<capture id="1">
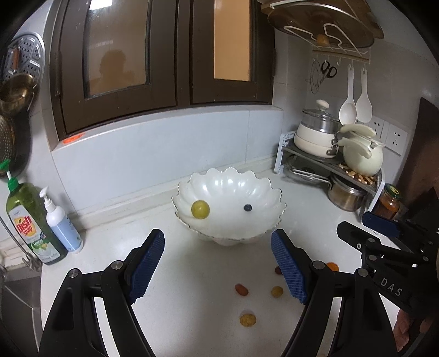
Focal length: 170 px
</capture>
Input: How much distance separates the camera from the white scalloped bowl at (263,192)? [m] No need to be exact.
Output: about 0.47 m
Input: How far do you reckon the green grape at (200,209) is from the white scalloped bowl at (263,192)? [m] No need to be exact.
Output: about 0.19 m
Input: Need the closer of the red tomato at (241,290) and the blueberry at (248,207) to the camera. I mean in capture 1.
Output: the red tomato
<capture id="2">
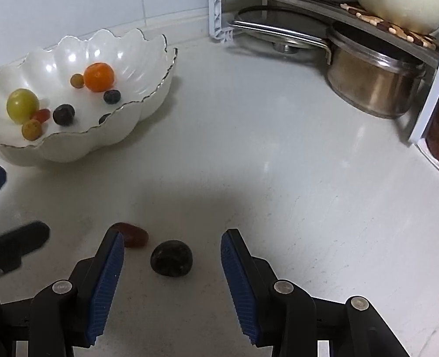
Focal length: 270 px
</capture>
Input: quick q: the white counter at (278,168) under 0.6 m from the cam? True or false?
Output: true
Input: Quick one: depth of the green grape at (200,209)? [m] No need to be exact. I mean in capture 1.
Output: about 0.41 m
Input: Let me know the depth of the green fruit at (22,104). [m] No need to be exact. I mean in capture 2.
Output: about 0.26 m
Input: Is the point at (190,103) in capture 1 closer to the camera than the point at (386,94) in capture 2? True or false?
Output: false
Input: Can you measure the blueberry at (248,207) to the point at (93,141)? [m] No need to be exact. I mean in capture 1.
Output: about 0.43 m
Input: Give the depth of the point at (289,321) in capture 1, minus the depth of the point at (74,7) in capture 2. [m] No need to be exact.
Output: -0.11 m
